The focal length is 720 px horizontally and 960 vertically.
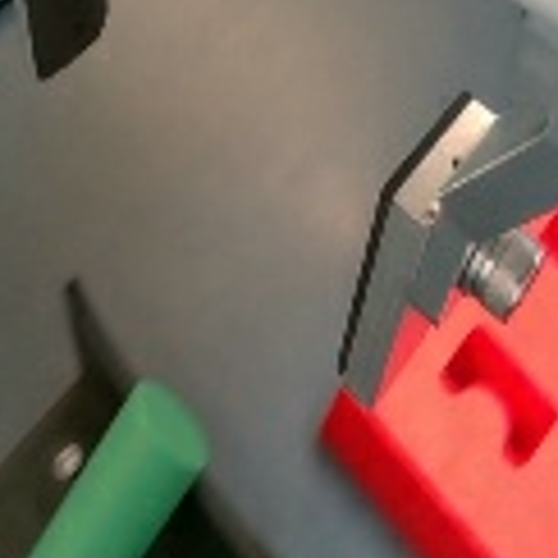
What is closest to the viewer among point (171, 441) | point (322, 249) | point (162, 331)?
point (171, 441)

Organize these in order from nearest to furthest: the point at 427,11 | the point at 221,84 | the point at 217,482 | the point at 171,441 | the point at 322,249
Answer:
the point at 171,441, the point at 217,482, the point at 322,249, the point at 221,84, the point at 427,11

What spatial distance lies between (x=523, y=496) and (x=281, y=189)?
165 mm

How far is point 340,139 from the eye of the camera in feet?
1.315

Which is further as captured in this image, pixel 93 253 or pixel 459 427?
pixel 93 253

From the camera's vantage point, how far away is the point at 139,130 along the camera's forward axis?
1.263 ft

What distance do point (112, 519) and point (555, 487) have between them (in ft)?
0.568

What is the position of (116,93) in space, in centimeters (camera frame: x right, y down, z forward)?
(-9.0, -7.7, 39.1)

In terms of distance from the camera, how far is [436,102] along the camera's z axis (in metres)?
0.418

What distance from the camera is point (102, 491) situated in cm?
24.0

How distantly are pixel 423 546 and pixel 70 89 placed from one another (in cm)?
25.3

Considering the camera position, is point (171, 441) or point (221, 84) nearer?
point (171, 441)

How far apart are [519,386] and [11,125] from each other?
270 millimetres

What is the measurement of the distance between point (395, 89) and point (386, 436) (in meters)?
0.179

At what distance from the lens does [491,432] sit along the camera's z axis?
0.298 meters

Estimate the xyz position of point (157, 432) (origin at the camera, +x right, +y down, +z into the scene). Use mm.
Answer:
(-41, 39, 237)

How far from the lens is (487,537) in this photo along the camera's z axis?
11.14 inches

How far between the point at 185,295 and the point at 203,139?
0.071 meters

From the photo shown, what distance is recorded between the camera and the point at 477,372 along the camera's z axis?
0.331 metres

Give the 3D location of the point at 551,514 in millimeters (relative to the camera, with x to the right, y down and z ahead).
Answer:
(103, 68, 290)

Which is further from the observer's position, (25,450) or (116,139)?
(116,139)

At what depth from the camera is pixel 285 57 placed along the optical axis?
0.416 m

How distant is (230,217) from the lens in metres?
0.374
